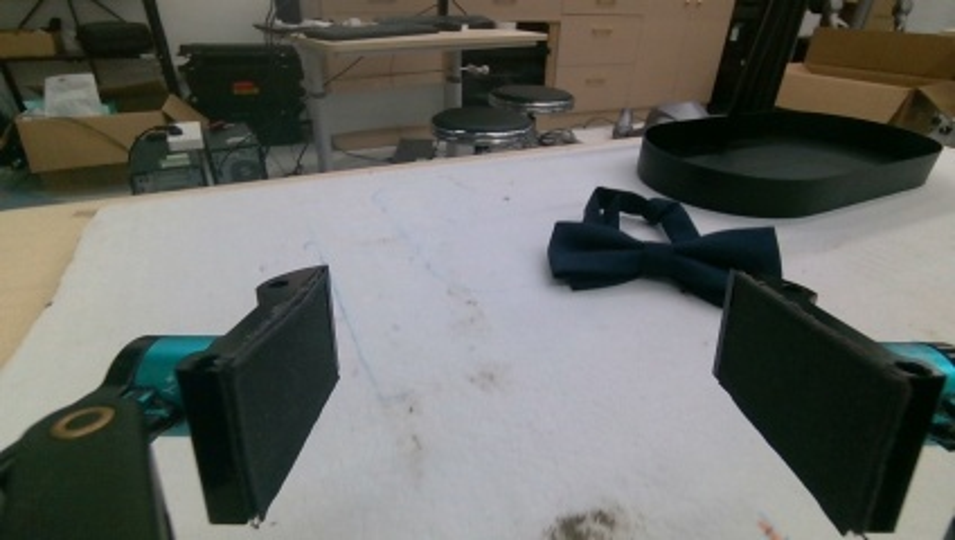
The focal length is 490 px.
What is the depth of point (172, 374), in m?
0.074
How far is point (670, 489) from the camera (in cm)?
16.0
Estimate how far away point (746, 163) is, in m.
0.467
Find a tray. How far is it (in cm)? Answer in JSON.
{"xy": [780, 163], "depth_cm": 47.1}
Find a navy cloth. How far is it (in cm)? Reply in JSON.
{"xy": [598, 257], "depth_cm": 26.8}
